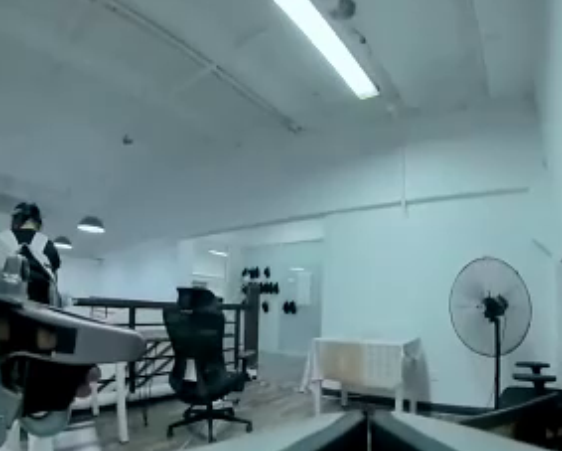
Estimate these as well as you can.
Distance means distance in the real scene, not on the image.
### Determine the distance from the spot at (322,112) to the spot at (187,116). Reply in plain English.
1.68 m

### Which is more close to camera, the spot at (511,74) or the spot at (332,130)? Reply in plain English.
Going with the spot at (511,74).

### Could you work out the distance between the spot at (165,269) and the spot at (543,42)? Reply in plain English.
Roughly 5.14 m.

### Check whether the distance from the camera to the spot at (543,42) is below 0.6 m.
No

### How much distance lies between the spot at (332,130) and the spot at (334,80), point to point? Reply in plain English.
Around 0.80 m, point to point.

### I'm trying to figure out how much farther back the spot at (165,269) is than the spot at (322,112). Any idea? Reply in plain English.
It's 1.08 m farther away.

